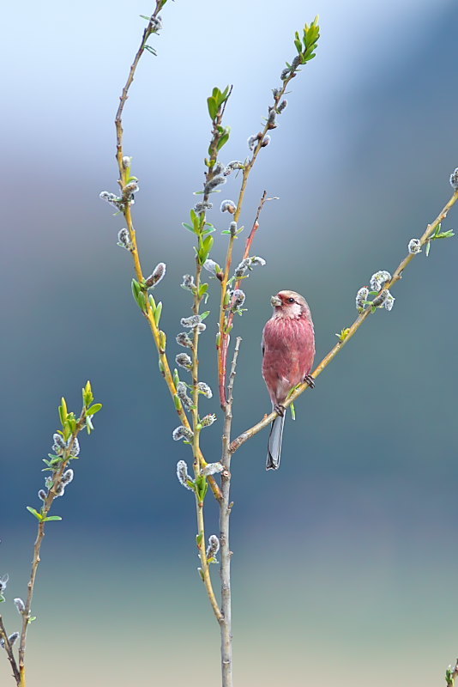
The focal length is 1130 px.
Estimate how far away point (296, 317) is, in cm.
93.8
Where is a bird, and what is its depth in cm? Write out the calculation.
Location: (286, 360)
Opposite edges: (274, 468), (294, 291)
Apparent size = √((294 - 274)² + (468 - 291)²) = 178 px
Physical size ≈ 14.5 cm
Depth = focal length × physical size / apparent size = 1130 × 14.5 / 178 = 92.1 cm
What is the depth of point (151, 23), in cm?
60.7
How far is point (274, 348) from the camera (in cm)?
91.9
